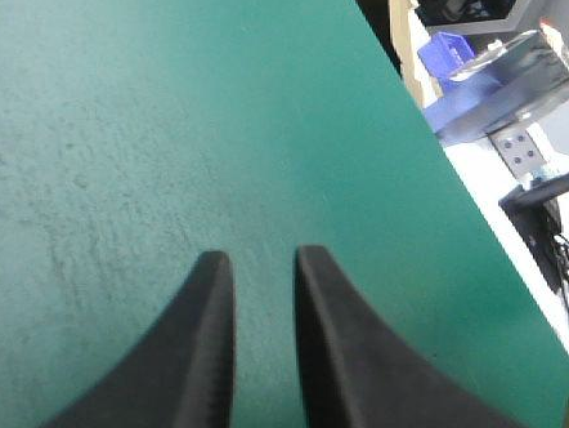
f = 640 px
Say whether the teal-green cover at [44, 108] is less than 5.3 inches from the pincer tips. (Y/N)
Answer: N
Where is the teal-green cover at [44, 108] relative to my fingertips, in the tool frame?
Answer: 5.1 inches left, then 2.2 inches down, then 10.8 inches forward
